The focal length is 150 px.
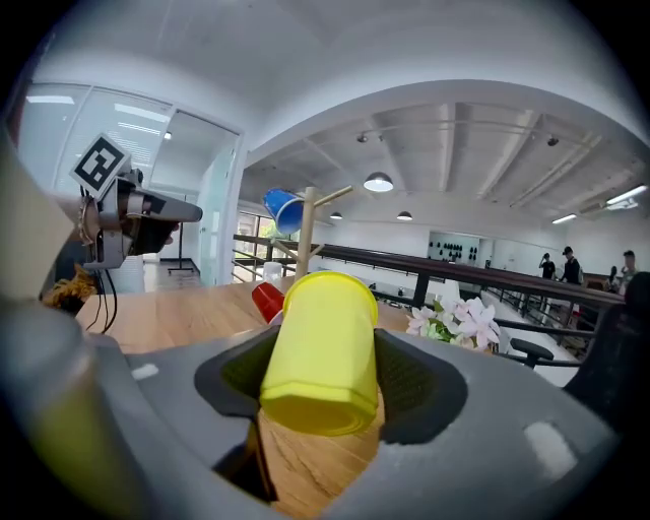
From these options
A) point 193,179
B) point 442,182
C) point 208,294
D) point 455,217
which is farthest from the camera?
point 455,217

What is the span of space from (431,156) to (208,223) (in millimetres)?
5182

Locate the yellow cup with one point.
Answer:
(323, 349)

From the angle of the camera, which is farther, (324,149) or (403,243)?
(403,243)

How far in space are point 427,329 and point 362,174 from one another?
17.675 feet

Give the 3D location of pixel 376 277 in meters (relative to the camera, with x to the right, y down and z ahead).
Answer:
(2.253, 1.095, 6.592)

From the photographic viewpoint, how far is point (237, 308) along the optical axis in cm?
44.3

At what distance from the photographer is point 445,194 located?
4.794m

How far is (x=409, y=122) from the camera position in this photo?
226.2 centimetres

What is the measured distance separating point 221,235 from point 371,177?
2404 millimetres

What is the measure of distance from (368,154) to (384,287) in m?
5.261

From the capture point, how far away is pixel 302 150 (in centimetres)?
337.0

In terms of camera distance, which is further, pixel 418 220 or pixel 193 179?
pixel 418 220

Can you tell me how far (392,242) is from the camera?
20.438ft

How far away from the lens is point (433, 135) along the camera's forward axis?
2.444 metres

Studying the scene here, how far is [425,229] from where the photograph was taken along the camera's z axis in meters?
5.494

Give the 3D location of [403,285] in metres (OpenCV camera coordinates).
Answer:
(3.251, 1.364, 5.913)

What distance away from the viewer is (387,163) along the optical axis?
383.2 centimetres
